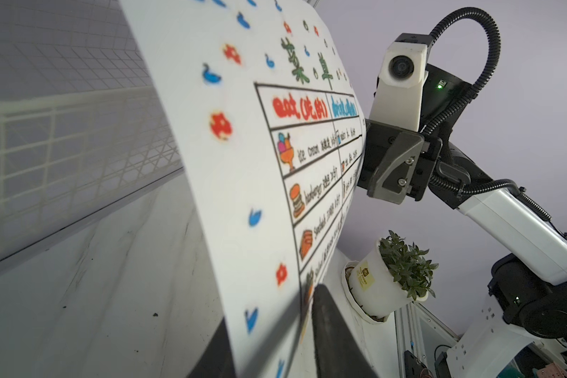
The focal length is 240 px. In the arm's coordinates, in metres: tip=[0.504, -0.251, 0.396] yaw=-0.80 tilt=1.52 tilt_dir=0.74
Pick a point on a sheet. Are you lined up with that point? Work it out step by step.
Sheet: at (241, 55)
Going straight down, the gripper lands at: (287, 297)
Gap right in the image ≈ -0.053 m
Gap up in the image ≈ 0.014 m
Image right, in the arm's axes = (cos(yaw), sin(yaw)) = (cos(-0.80), sin(-0.80)) = (0.697, -0.717)
Image up, in the arm's axes = (-sin(yaw), cos(yaw)) = (0.717, 0.697)
Move = gap right × image right + gap up × image up = -0.053 × (0.697, -0.717) + 0.014 × (0.717, 0.697) = (-0.027, 0.048) m
Goal = tip + move = (0.504, -0.251) + (-0.027, 0.048) = (0.477, -0.203) m
Length of the move = √((-0.027)² + 0.048²) = 0.055 m
Lined up (within 0.02 m)? 0.055 ≥ 0.02, so no
